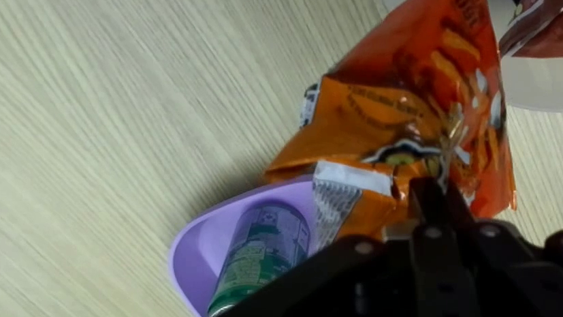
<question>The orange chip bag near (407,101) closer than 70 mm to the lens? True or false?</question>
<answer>False.</answer>
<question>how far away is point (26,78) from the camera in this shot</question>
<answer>Estimated at 356 mm.</answer>
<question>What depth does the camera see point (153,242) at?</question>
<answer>It's 421 mm away.</answer>
